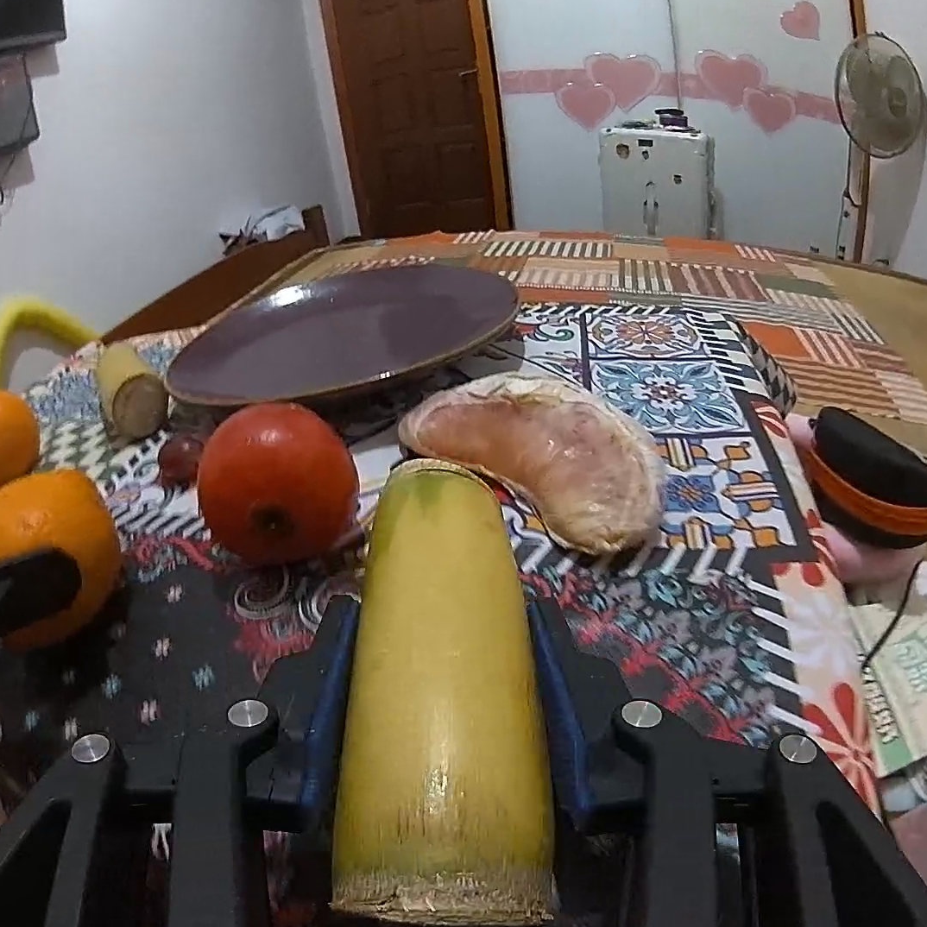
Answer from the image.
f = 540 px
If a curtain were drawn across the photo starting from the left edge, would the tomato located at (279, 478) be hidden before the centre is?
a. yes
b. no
a. yes
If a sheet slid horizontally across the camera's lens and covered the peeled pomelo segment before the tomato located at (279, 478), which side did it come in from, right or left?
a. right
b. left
a. right
